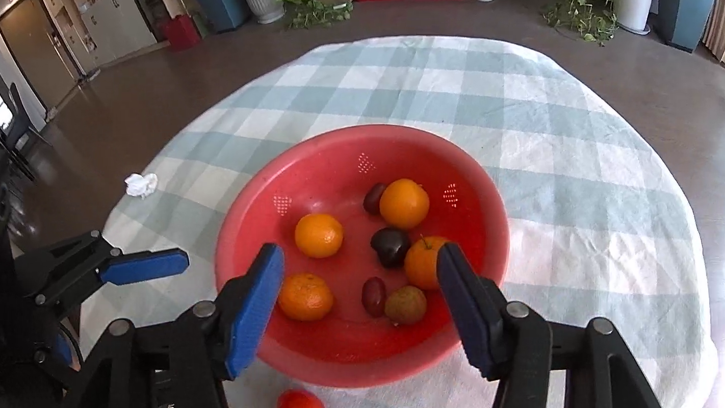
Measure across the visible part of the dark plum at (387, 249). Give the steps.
Actual span ≈ 2.9 cm
Edge pixels: (381, 265), (396, 229)
Span in pixels = √((396 − 381)² + (265 − 229)²) = 39 px
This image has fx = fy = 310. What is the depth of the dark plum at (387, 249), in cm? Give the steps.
Depth = focal length × actual span / span in pixels = 310 × 2.9 / 39 = 23.1 cm
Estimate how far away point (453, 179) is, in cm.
22.5
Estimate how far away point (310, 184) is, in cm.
27.0
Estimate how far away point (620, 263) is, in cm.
18.0
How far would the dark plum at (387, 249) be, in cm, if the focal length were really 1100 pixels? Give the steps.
Depth = focal length × actual span / span in pixels = 1100 × 2.9 / 39 = 81.8 cm
